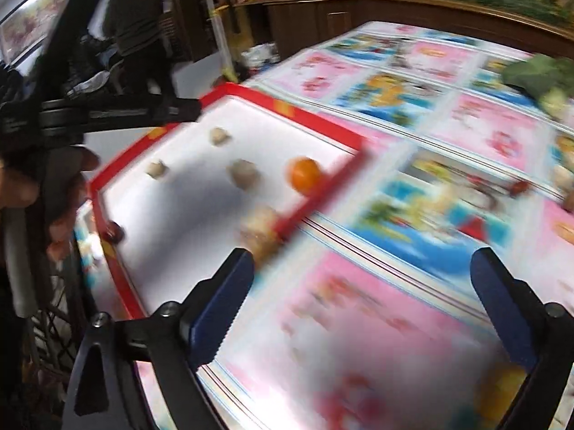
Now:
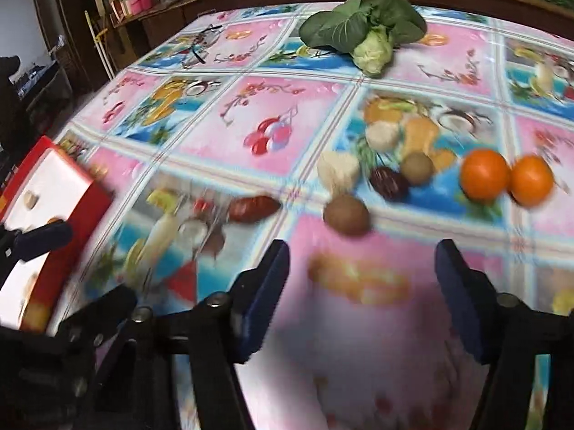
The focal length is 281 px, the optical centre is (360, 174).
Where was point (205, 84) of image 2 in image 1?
[424, 88]
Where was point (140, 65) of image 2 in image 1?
[329, 50]
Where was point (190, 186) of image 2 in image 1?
[463, 166]
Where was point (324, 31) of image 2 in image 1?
[522, 76]
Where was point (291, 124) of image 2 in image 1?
[517, 141]
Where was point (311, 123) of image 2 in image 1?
[530, 143]
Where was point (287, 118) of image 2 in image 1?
[513, 136]
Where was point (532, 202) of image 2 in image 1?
out of view
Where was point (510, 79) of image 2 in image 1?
out of view
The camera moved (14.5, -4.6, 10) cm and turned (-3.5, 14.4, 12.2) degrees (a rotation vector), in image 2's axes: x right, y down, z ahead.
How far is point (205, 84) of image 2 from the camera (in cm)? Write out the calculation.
Match in image 1: (424, 88)
Lens distortion: too large to triangulate
Estimated depth ≈ 27.4 cm
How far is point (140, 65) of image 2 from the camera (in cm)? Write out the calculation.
Match in image 1: (329, 50)
Lens distortion: too large to triangulate
Estimated depth ≈ 33.4 cm
